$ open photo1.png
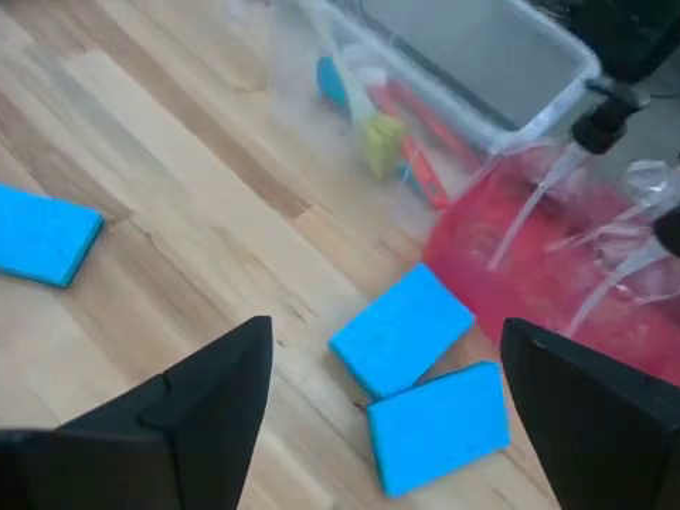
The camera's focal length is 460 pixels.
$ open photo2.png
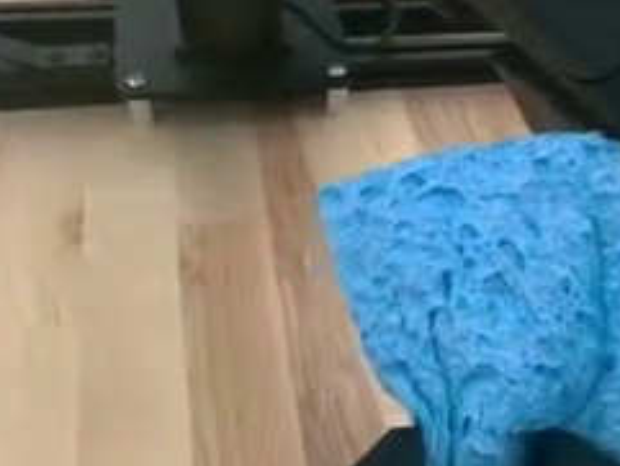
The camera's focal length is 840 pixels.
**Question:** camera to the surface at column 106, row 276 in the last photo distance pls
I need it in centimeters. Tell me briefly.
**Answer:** 39.3 cm, roughly.

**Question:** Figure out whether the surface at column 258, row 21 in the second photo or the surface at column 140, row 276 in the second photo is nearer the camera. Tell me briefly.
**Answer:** the surface at column 140, row 276 in the second photo

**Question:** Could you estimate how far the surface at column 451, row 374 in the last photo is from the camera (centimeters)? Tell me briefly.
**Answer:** Maybe 10.2 cm.

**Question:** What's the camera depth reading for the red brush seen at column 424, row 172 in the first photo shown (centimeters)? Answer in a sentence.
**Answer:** That's 38.0 cm.

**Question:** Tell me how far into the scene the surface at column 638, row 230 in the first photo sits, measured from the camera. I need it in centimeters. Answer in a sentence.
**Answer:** It's 29.5 cm away.

